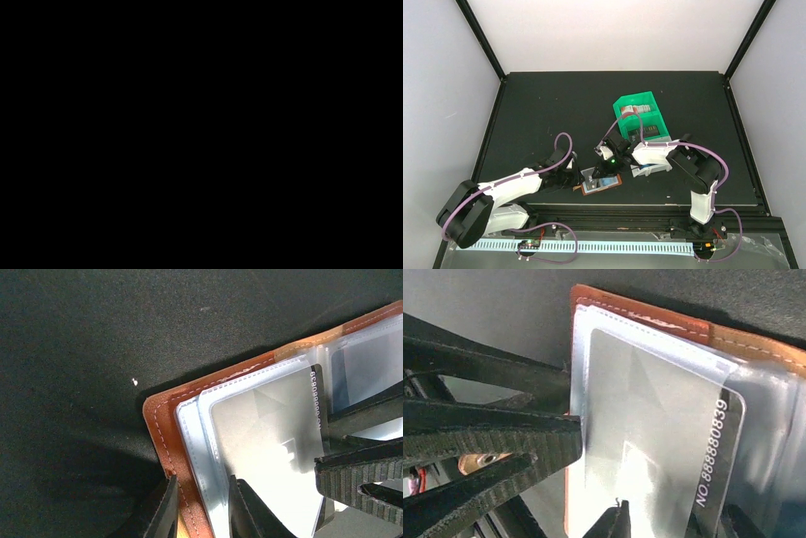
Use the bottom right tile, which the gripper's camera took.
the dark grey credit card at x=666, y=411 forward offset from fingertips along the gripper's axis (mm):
8
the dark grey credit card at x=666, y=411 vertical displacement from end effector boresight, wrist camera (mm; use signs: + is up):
28
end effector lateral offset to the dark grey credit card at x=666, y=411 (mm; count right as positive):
-2
